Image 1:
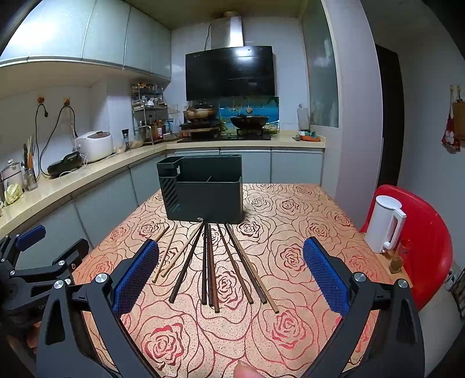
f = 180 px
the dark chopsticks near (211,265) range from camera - 31.1 cm
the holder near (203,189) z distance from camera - 42.3 cm
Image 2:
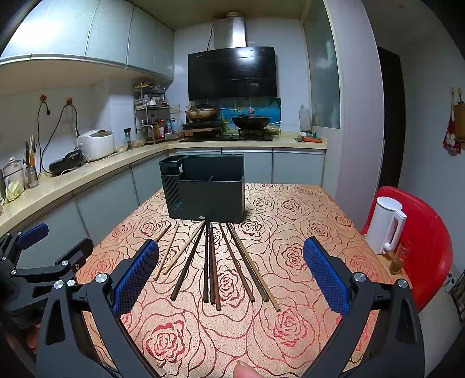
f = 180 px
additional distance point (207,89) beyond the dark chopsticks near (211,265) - 119.0 cm
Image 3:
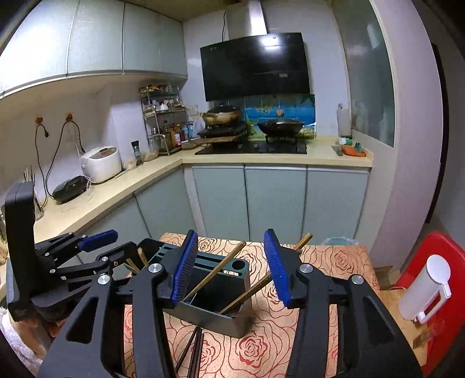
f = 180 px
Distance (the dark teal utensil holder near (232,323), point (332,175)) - 90.2 cm
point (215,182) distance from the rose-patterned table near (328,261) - 88.5 cm
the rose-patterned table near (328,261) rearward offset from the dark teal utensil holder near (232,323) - 17.9 cm
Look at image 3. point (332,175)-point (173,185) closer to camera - Point (332,175)
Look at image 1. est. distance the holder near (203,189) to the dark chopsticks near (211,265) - 18.3 cm
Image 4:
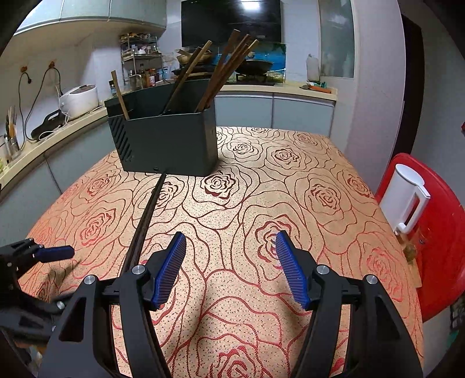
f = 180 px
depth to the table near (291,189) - 27.4 cm
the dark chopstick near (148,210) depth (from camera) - 23.9 cm
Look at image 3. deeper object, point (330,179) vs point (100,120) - Point (100,120)
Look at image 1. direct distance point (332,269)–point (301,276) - 23.7 cm
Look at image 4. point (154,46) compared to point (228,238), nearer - Point (228,238)
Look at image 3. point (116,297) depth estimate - 6.0 cm
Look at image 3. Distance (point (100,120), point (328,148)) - 166.6 cm
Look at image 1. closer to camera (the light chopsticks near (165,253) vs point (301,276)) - Point (301,276)
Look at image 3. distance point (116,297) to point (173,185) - 111.7 cm
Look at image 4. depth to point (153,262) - 8.3 cm
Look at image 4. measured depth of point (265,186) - 28.3 cm
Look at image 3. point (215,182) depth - 116.3 cm
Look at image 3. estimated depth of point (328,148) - 104.2 cm
